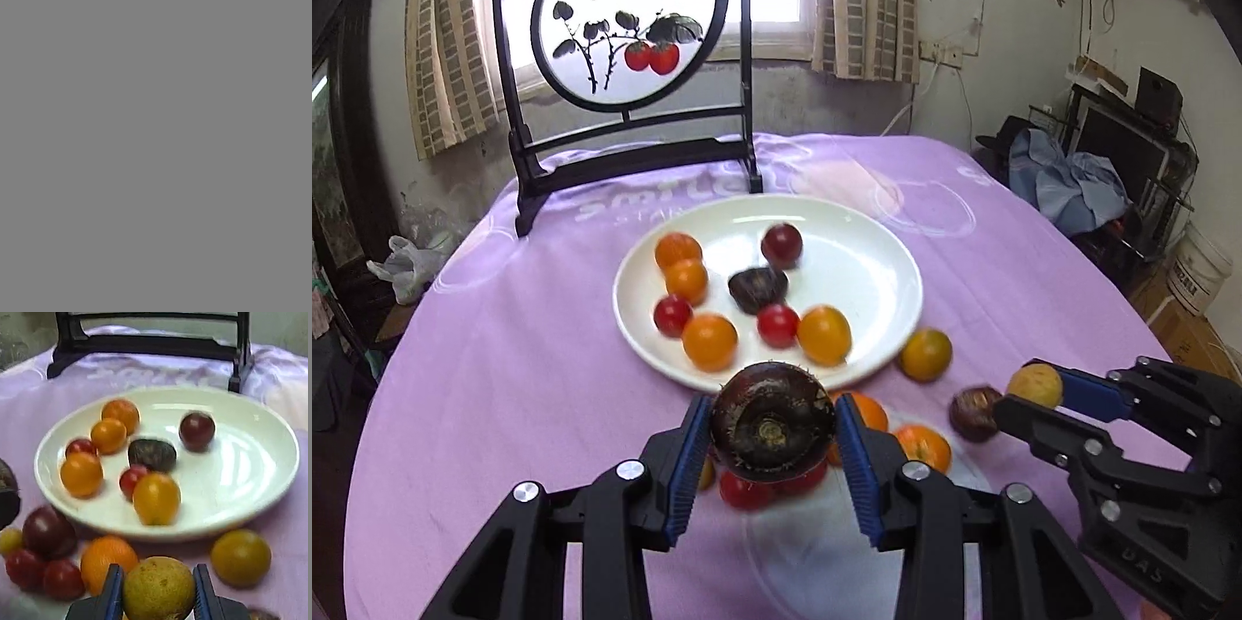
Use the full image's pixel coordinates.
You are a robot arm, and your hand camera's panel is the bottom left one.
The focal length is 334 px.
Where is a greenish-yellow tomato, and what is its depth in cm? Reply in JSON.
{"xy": [240, 556], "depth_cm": 21.0}
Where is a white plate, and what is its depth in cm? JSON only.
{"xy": [242, 468], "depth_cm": 31.4}
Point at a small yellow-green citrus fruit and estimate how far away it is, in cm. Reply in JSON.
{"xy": [158, 593], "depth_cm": 10.2}
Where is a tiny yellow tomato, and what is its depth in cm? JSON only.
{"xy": [9, 540], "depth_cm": 24.1}
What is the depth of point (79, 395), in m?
0.473
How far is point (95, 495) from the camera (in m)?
0.297
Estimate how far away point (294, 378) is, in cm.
48.4
